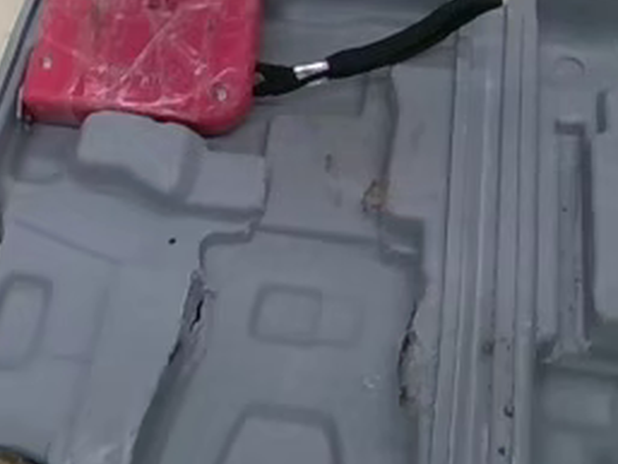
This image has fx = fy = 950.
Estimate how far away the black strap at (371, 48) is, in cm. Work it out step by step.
True size: about 6.6 cm
Endpoints: (255, 89), (500, 3)
Apparent size = sqrt((500 - 255)^2 + (89 - 3)^2) = 260 px
Distance = focal length * true size / apparent size = 950 * 6.6 / 260 = 24.1 cm
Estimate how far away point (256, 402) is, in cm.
20.5
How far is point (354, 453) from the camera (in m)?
0.20
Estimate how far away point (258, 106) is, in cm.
25.2
